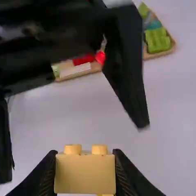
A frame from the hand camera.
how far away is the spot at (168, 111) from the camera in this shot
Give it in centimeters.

35.0 centimeters

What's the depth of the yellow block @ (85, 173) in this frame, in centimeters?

8.2 centimeters

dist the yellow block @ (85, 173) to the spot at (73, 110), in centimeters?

32.9 centimeters

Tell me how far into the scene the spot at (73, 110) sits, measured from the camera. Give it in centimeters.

40.6 centimeters

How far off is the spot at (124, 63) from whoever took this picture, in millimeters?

111 millimeters

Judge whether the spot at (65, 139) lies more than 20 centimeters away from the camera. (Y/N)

Y

